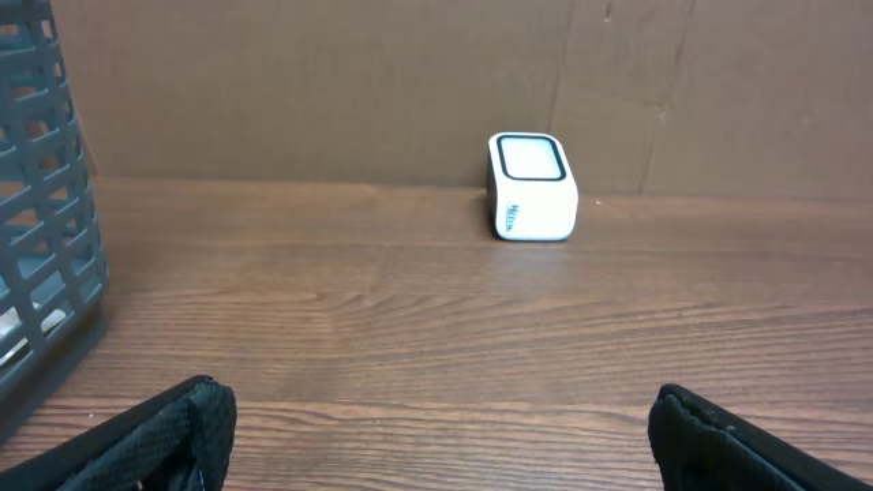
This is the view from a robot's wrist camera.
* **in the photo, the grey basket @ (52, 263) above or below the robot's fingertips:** Above.
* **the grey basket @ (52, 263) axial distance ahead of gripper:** 16.1 cm.
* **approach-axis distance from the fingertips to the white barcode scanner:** 38.3 cm.
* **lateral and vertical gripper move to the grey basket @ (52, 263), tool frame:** 23.4 cm left / 5.4 cm down.
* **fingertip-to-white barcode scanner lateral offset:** 9.9 cm right.
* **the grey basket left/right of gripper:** Left.
